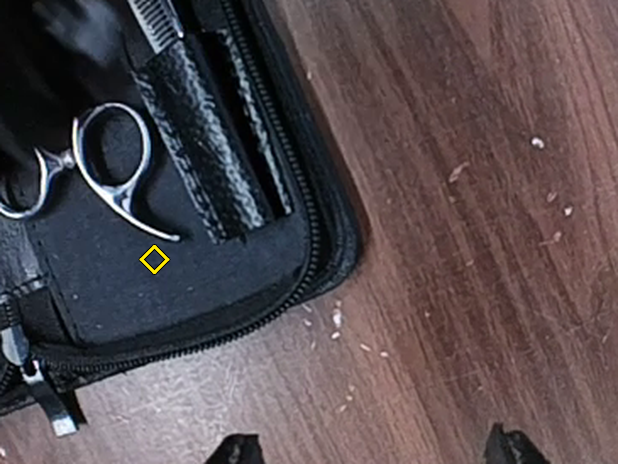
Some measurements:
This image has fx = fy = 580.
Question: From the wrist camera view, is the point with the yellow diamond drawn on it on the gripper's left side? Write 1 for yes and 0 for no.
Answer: 1

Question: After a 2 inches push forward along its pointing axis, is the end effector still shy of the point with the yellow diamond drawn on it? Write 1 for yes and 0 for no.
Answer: 1

